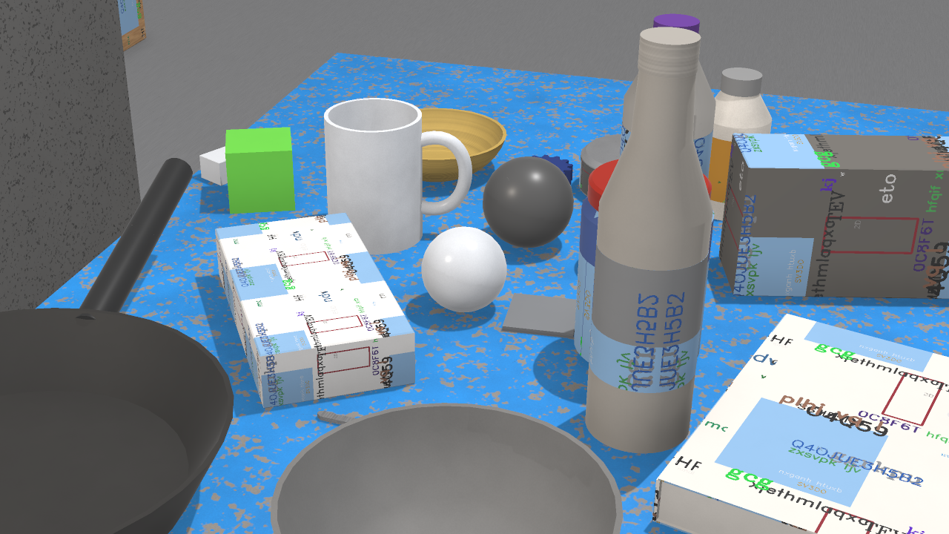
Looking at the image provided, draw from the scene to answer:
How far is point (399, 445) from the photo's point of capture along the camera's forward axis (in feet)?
2.151

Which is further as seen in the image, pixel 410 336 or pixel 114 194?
pixel 114 194

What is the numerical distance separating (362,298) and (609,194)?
197 mm

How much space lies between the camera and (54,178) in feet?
4.350

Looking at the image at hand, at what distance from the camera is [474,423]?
0.659 meters

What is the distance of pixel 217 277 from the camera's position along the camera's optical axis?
893mm

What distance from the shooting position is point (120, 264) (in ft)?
2.607

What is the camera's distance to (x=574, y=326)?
805 millimetres

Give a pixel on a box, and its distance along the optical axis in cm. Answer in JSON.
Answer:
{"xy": [313, 310], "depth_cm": 77.8}

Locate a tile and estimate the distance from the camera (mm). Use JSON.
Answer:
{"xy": [541, 316], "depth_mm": 843}

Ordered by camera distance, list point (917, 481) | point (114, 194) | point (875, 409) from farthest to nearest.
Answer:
point (114, 194) > point (875, 409) > point (917, 481)

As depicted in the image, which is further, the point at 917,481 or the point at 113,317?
the point at 113,317

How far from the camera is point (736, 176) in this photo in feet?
2.866

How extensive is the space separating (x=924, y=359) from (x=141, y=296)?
507 millimetres

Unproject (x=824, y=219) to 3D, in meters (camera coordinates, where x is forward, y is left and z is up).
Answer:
(0.852, -0.234, 0.032)

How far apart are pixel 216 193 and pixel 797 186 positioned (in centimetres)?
45.6

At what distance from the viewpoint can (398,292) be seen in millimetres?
877

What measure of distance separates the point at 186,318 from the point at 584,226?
0.900 ft

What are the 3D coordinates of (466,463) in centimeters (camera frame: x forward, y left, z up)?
(65.9, 0.4, -10.1)
